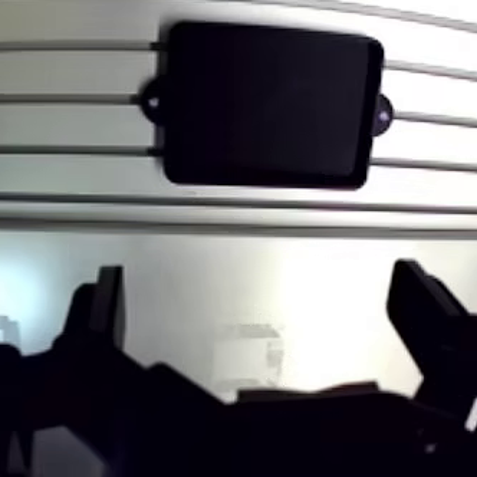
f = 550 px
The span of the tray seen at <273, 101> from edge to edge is 0.150 m.
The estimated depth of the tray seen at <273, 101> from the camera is 0.495 m.
